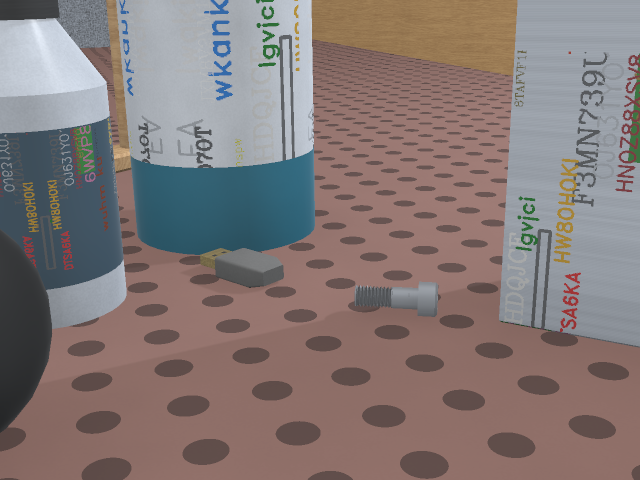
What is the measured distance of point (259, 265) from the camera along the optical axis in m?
0.32

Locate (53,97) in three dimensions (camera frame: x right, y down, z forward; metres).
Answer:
(-0.088, -0.047, 0.262)

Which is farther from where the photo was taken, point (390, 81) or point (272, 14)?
point (390, 81)

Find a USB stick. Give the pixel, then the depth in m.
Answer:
(244,266), 0.316 m

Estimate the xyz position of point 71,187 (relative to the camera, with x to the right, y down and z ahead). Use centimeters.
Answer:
(-8.5, -1.8, 27.3)

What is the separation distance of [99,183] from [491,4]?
10.015 feet

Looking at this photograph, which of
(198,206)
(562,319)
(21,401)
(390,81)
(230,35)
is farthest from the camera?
(390,81)

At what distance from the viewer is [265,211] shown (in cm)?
35.6

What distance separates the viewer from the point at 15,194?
265mm

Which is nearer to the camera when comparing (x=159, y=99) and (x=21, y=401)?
(x=21, y=401)

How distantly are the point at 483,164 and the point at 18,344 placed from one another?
0.39 metres

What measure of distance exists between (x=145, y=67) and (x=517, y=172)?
0.549 feet

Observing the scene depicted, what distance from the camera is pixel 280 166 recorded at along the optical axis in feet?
1.17

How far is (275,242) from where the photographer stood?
0.36 meters

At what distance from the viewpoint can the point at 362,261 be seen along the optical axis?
1.133 ft

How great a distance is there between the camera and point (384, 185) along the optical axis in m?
0.47

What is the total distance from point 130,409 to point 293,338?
65mm

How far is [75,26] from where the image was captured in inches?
158.34
